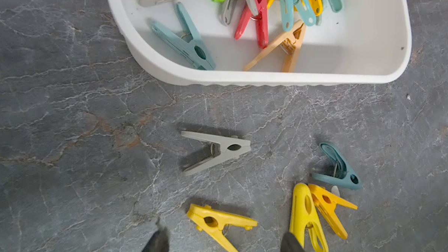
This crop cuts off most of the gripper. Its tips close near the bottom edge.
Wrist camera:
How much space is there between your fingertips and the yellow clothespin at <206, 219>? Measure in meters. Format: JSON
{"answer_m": 0.099}
